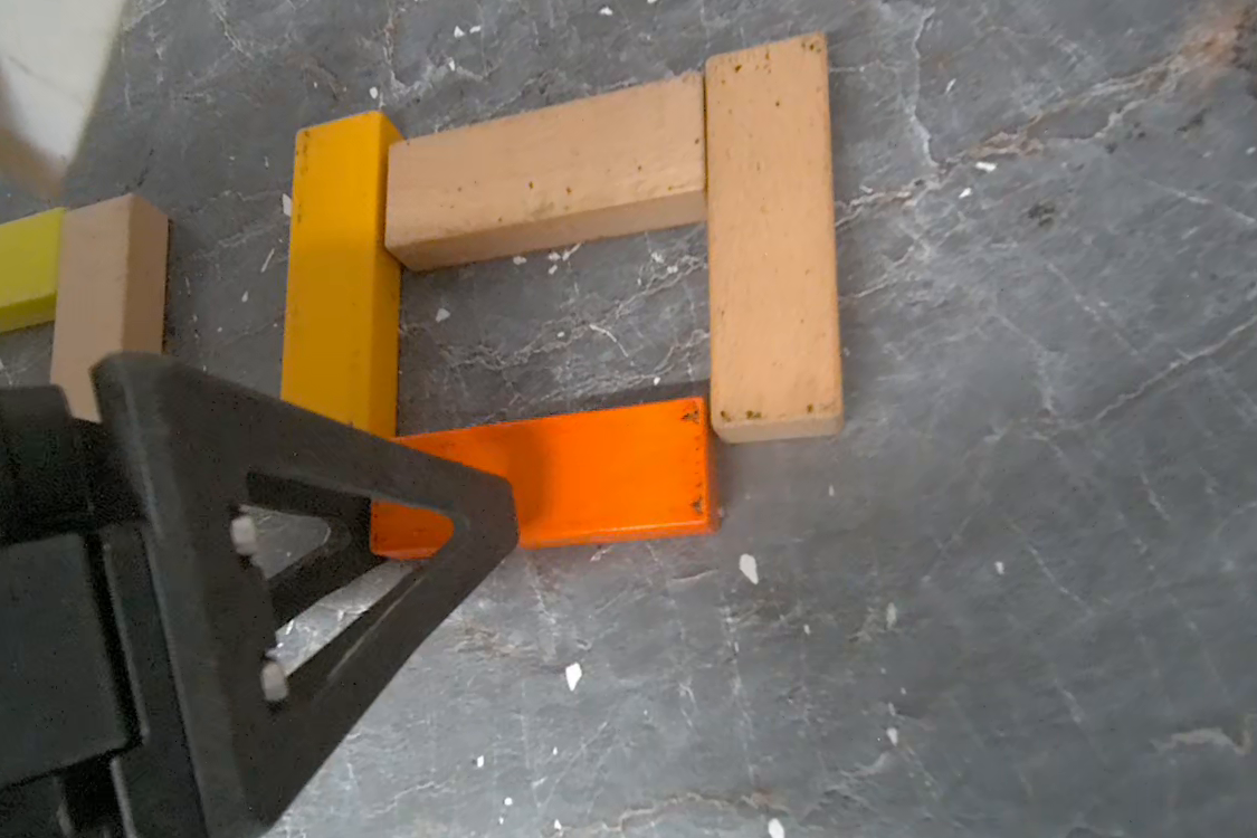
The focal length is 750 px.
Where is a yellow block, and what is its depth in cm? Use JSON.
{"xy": [344, 273], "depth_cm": 21.0}
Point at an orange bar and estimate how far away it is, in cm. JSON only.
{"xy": [612, 474], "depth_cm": 17.9}
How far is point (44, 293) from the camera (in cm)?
24.5
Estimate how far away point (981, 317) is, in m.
0.17
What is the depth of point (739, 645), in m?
0.18
